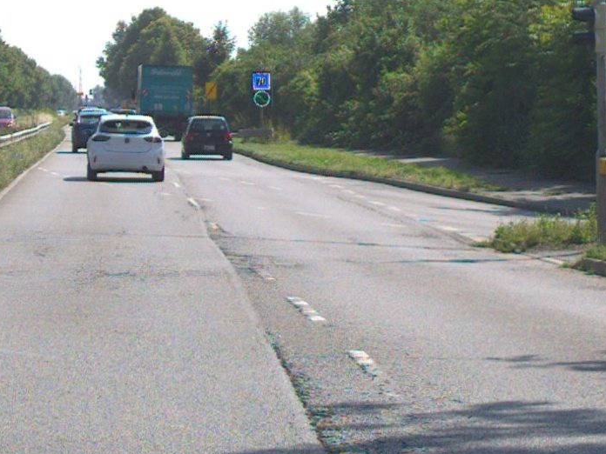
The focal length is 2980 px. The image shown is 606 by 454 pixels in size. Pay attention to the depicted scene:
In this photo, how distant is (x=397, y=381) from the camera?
1604 centimetres

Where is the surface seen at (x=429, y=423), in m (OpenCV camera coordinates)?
(0.59, 0.90, 13.91)

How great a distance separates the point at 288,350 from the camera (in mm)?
17996

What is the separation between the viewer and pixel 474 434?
44.2ft

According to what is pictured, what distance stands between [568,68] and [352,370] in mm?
56474

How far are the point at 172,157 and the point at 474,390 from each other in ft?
160

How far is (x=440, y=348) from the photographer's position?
18.2m

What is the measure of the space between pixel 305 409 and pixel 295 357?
2.96 metres

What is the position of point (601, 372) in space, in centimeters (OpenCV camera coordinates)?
(164, 79, 1657)

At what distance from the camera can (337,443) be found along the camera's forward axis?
13308mm

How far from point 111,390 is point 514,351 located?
3393mm

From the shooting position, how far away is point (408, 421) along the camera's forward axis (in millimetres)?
14070

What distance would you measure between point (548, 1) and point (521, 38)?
4.68ft

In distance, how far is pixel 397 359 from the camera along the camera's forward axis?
1745 cm

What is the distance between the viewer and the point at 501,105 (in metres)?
79.0

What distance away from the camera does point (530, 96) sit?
77064 mm

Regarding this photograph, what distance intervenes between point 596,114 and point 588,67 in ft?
7.62

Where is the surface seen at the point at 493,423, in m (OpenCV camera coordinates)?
(0.88, 0.90, 13.90)
